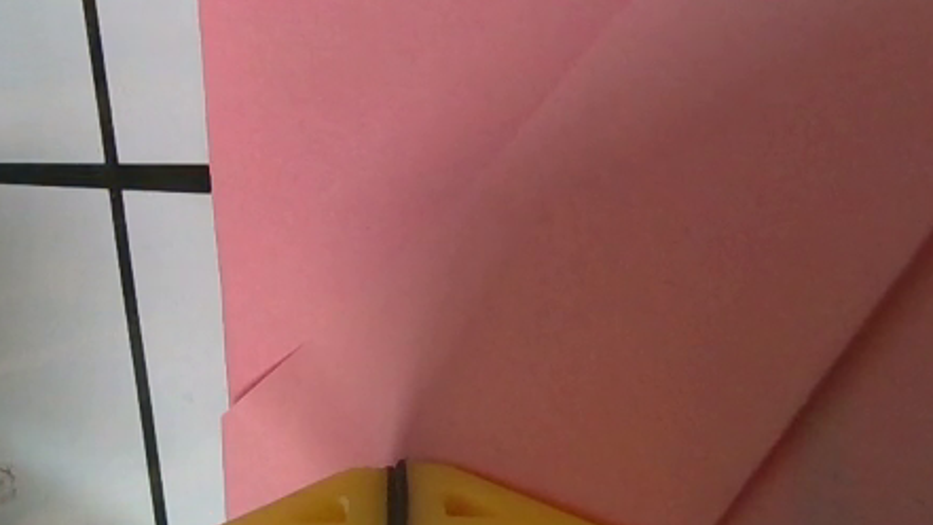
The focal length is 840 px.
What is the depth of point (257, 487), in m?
0.108
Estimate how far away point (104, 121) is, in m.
0.127
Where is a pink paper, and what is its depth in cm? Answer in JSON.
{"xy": [620, 314], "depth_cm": 7.1}
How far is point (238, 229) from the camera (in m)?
0.102
